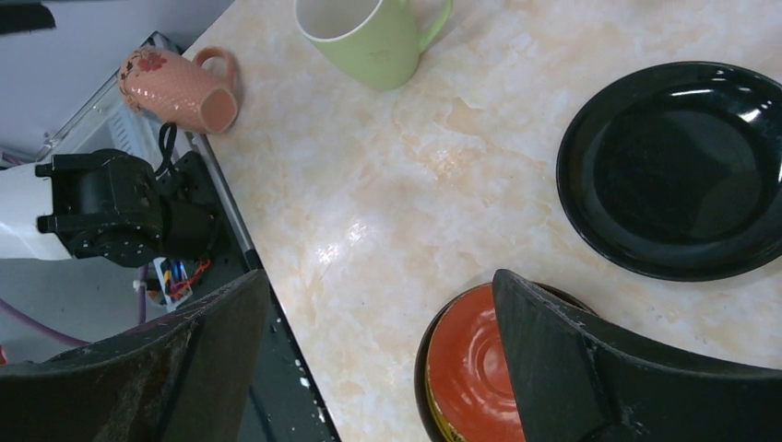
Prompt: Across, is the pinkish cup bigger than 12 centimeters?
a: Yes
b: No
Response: b

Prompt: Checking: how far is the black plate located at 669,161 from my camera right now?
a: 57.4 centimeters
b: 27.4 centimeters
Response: b

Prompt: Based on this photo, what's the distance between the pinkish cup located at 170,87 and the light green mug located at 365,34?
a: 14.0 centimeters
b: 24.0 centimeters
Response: b

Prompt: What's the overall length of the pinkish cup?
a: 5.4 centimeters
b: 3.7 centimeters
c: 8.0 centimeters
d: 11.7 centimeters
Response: d

